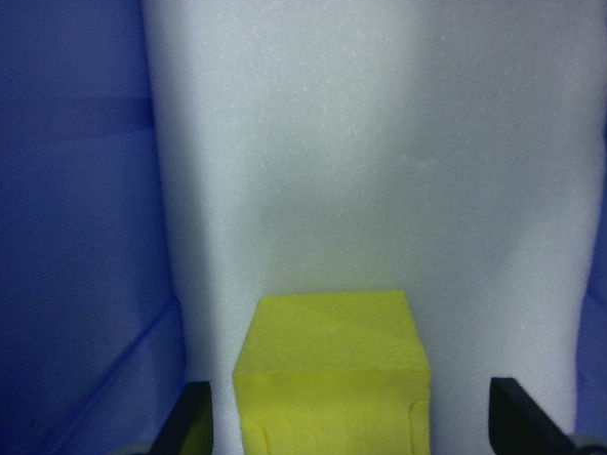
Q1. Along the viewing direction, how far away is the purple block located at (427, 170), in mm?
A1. I don't see the purple block anywhere in the frame.

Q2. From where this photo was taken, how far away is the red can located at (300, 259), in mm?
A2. This image doesn't seem to have a red can in it.

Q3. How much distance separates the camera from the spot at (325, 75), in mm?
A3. 173 mm from the camera.

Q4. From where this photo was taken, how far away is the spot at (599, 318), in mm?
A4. Around 180 mm.

